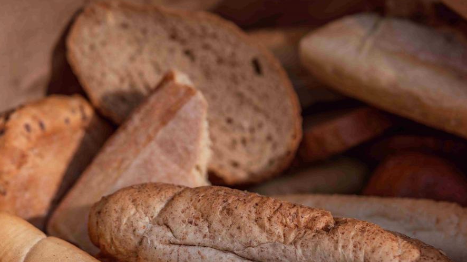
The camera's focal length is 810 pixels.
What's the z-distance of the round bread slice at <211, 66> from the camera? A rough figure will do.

46 cm

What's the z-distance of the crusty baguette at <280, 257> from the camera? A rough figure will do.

33 cm

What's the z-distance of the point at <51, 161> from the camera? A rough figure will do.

42 cm

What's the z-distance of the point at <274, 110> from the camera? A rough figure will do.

46 cm

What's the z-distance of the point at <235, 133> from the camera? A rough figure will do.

45 cm

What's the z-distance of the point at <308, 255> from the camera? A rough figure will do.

33 cm

